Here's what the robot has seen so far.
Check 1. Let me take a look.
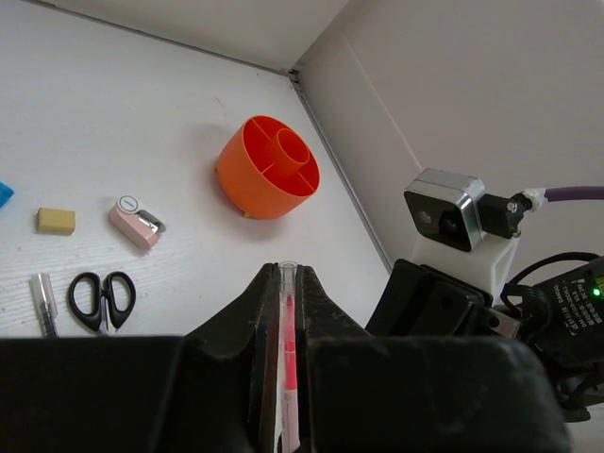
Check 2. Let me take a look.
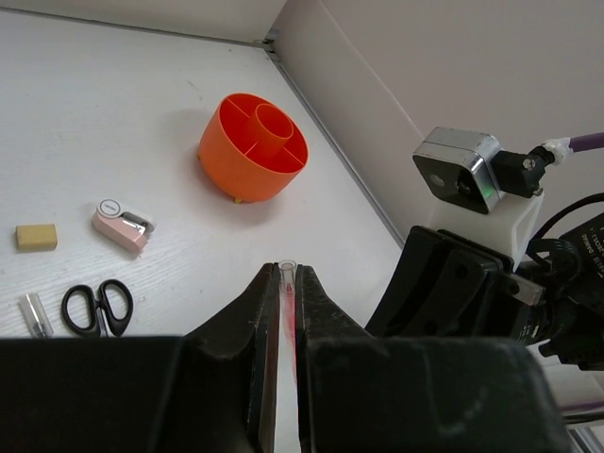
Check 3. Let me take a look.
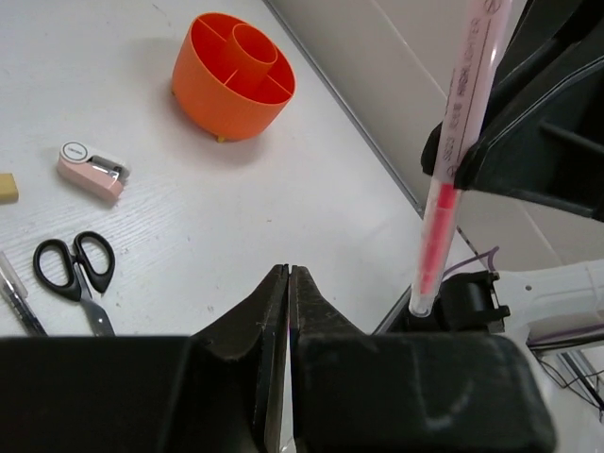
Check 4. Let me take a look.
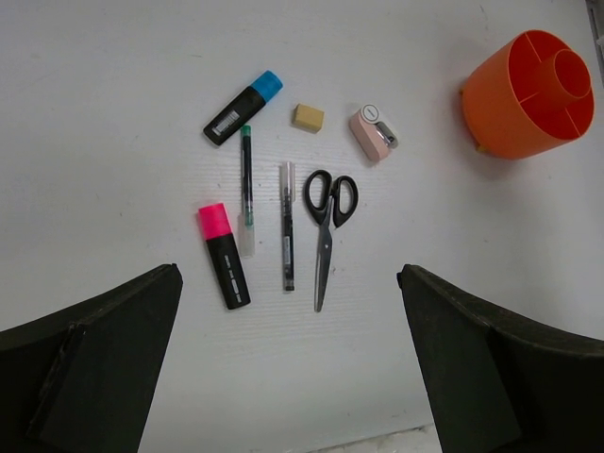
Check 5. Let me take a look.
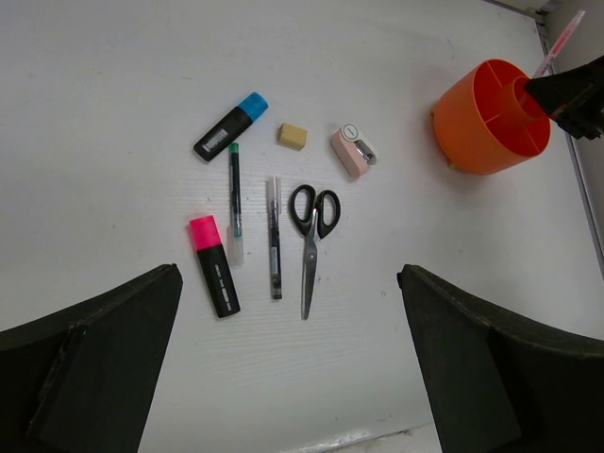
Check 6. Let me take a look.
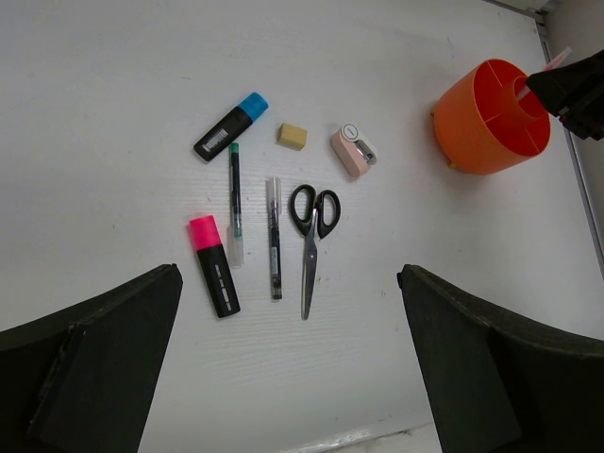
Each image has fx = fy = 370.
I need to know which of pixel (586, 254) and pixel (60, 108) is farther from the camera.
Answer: Pixel (586, 254)
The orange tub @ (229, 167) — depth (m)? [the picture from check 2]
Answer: 0.499 meters
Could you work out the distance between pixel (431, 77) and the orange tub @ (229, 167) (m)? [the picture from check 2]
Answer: 0.455 meters
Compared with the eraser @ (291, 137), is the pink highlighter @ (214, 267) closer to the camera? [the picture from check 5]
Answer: Yes
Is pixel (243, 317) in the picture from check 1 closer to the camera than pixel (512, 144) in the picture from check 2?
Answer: Yes
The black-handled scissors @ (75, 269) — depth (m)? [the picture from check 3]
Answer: 0.335 meters
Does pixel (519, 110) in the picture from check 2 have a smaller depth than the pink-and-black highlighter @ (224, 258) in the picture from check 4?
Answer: No
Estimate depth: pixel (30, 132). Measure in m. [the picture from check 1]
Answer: 0.419 meters
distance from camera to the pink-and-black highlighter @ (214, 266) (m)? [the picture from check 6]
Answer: 0.372 meters
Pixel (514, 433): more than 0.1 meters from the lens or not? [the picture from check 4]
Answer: No
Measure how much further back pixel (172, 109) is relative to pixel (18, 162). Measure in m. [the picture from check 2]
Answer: 0.178 meters
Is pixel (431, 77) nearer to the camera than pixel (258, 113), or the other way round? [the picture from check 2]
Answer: Pixel (258, 113)
